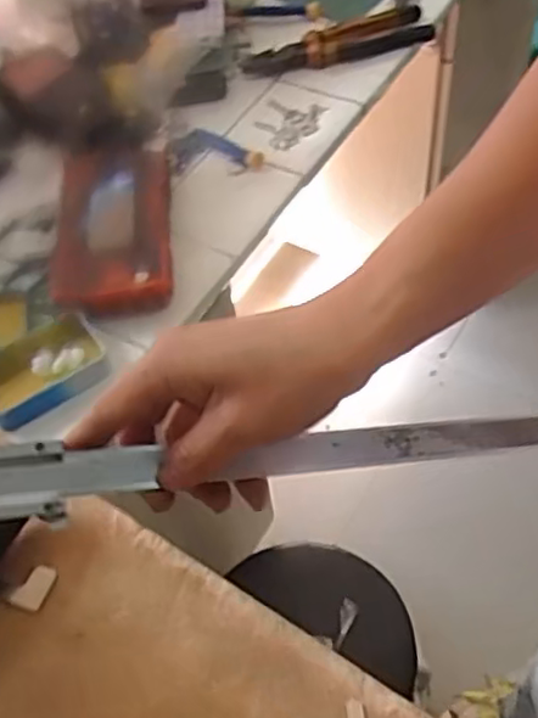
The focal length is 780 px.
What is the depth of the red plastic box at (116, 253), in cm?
67.6
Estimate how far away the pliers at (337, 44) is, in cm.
83.3
